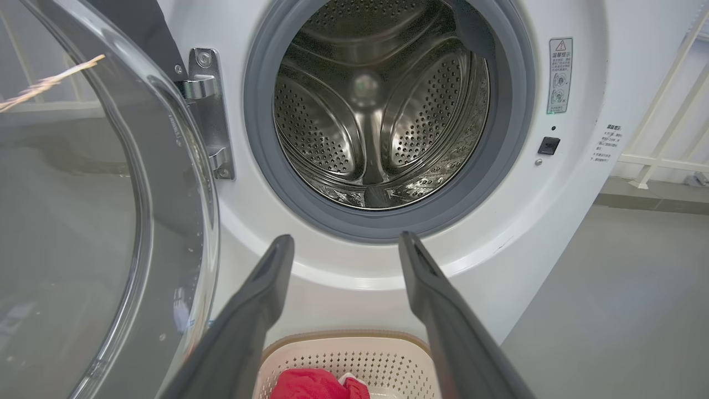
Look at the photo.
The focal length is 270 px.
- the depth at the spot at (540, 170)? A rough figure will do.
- 0.33 m
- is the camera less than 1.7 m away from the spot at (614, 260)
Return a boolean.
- True
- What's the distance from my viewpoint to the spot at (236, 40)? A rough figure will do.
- 0.24 m
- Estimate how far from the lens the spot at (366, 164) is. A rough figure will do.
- 0.65 m
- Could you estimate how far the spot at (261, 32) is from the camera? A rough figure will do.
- 0.24 m
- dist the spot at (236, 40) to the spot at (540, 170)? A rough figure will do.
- 0.37 m
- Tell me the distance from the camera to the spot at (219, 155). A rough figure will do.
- 0.29 m
